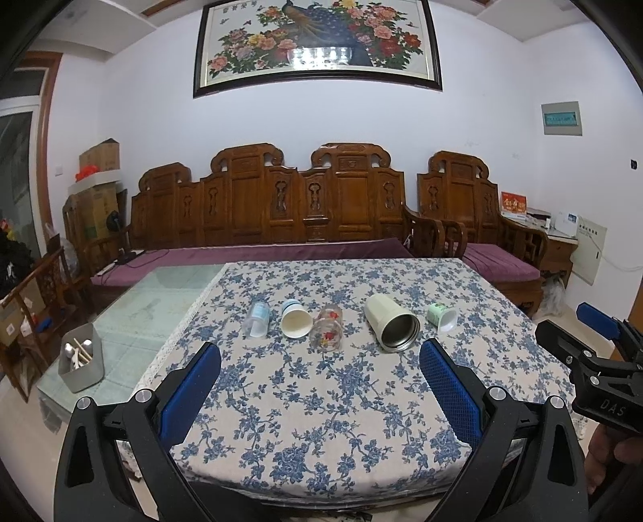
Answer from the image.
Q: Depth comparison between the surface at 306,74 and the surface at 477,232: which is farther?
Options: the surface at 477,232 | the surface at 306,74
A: the surface at 477,232
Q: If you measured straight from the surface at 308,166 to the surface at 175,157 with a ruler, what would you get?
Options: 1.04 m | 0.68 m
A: 1.04 m
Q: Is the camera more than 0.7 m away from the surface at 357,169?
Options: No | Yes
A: Yes
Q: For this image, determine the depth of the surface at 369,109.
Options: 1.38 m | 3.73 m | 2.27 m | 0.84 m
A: 1.38 m
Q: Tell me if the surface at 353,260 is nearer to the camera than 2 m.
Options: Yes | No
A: Yes
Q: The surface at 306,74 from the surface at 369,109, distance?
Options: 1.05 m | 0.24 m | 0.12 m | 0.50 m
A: 0.50 m
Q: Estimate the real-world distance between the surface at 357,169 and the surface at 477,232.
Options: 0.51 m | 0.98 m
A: 0.98 m
